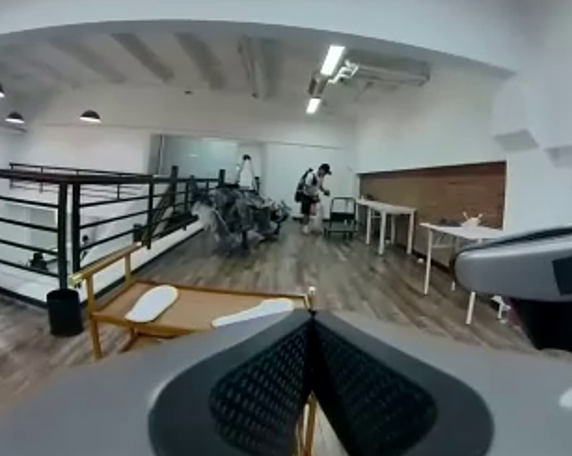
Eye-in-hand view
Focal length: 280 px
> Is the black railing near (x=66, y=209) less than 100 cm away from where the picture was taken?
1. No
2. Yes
1.
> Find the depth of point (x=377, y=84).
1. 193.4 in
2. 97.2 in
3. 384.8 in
1.
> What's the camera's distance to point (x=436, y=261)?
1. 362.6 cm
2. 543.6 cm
1.
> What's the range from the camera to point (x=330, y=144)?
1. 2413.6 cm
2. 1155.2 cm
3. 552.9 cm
3.
